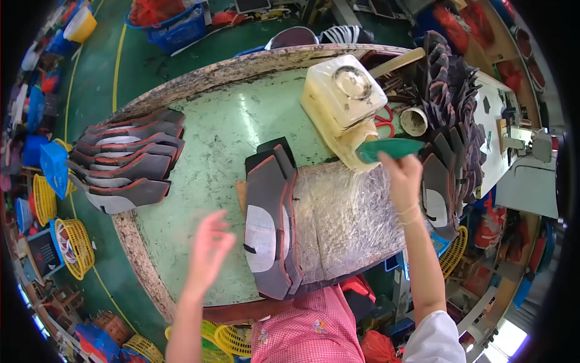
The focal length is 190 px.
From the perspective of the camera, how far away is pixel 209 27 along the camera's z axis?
0.91 meters

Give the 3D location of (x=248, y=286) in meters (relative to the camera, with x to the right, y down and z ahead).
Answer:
(-0.089, 0.266, 0.408)

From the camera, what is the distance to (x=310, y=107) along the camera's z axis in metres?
0.35

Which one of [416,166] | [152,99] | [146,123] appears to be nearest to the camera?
[416,166]

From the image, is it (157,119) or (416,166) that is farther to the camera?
(157,119)

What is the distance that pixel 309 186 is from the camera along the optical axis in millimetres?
368

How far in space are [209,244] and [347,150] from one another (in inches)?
11.60

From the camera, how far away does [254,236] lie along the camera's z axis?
0.33 meters

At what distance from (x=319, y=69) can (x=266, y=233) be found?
300 millimetres

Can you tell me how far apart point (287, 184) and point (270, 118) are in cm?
14.4

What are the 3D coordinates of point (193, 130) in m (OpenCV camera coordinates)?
(-0.196, -0.107, 0.364)

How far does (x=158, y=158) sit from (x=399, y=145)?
44.6 centimetres

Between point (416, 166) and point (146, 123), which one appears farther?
point (146, 123)

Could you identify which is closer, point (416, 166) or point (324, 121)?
point (416, 166)

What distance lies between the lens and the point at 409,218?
26.0 centimetres

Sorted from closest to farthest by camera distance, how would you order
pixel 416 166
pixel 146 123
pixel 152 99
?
pixel 416 166, pixel 152 99, pixel 146 123

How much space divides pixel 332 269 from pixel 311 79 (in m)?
0.39

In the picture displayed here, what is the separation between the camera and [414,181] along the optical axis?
25.6 cm

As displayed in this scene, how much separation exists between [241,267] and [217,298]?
5.15 inches

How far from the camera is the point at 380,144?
0.29 m

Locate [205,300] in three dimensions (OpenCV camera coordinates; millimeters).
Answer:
(-212, 327, 398)

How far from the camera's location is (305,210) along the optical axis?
370 mm

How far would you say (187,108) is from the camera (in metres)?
0.35
